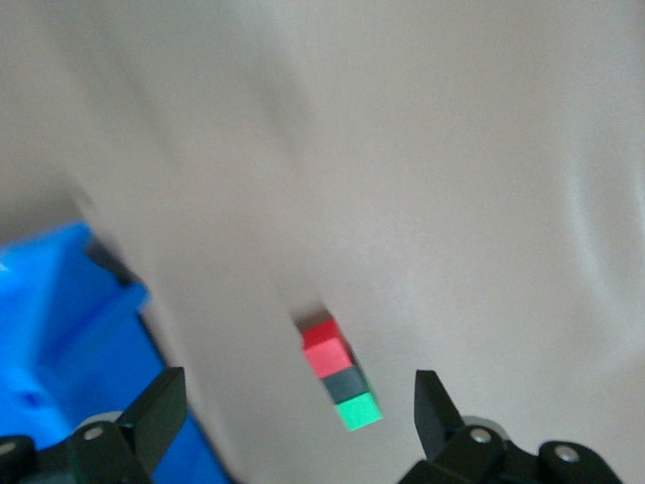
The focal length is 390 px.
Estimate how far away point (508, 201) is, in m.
0.341
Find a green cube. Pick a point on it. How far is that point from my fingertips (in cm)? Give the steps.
Where the fingertips would meet: at (301, 394), depth ≈ 16.4 cm
Green cube: at (359, 412), depth ≈ 35.8 cm
Forward = object depth − fingertip depth = 35.8 − 16.4 = 19.4 cm
Right of the fingertips ≈ 4.1 cm
Down from the fingertips ≈ 9.1 cm
Distance = √(forward² + right² + down²) = √(19.4² + 4.1² + 9.1²) = 21.8 cm
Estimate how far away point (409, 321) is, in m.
0.373
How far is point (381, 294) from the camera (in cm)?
36.5
